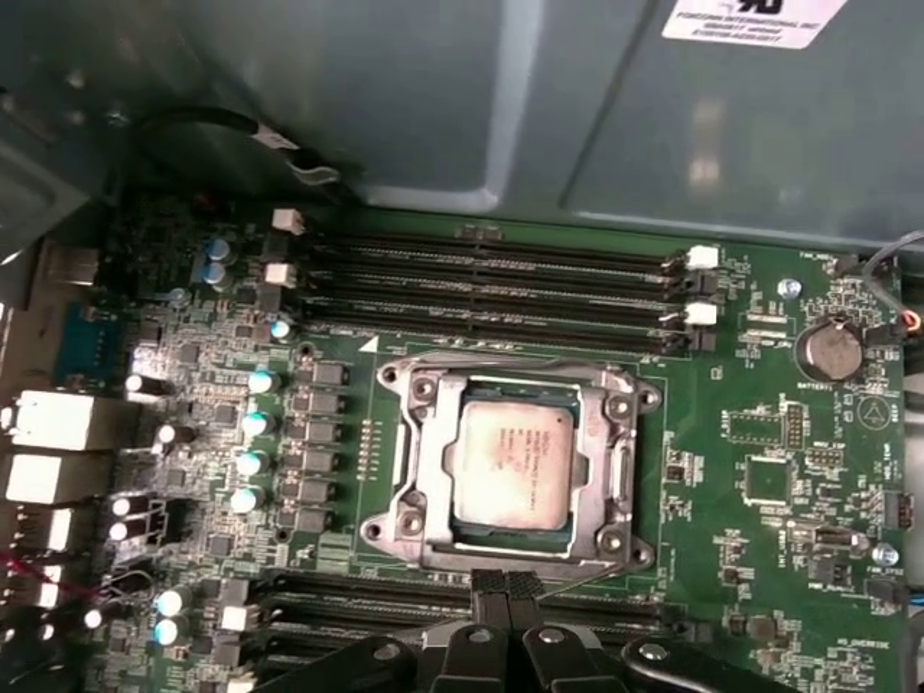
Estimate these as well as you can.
(1) Before the grasp: does the coin battery fit within a 1 cm grip aperture?
a. Yes
b. No
Solution: b.
(2) How far back from the lens is the coin battery?
a. 4 cm
b. 12 cm
c. 7 cm
d. 21 cm
Solution: d.
(3) Roughly how far is the coin battery located at (826, 348) from the cpu cover located at (416, 459) in the actual scene?
a. 32 cm
b. 15 cm
Solution: b.
(4) Depth reading at the cpu cover?
a. 20 cm
b. 12 cm
Solution: a.
